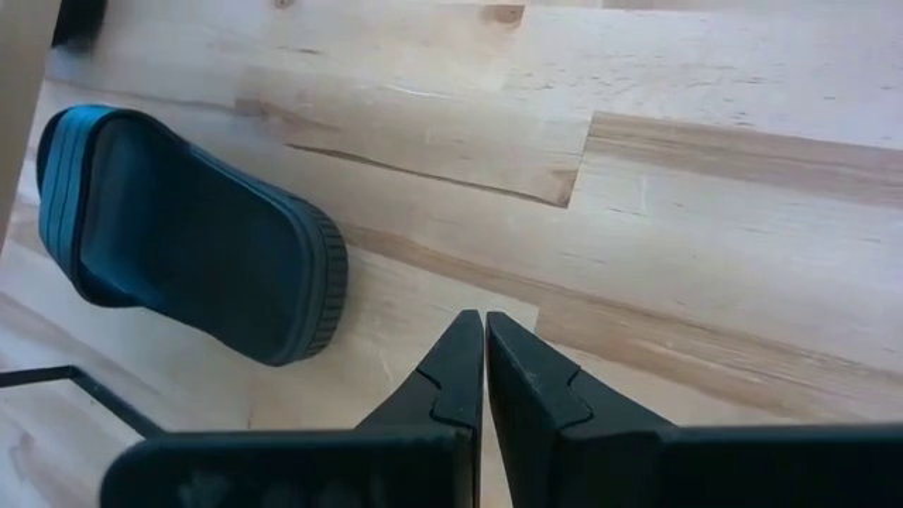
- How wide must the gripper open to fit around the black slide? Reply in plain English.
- I'd estimate 9.3 cm.
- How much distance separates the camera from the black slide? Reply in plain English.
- Close to 25.5 cm.
